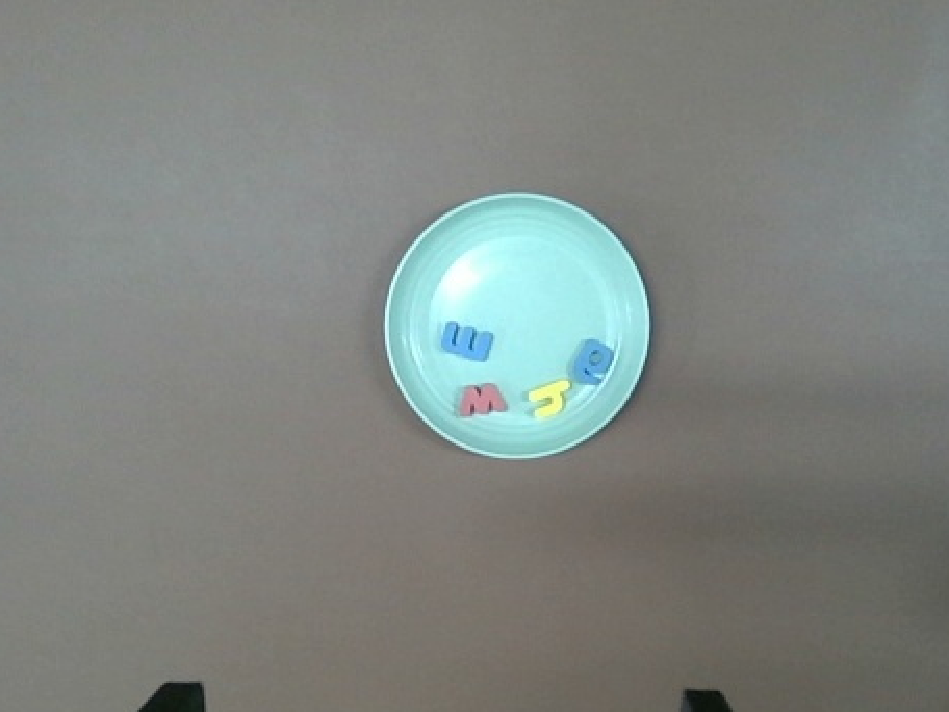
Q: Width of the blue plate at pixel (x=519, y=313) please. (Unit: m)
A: 0.198m
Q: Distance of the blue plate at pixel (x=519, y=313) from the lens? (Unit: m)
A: 0.625m
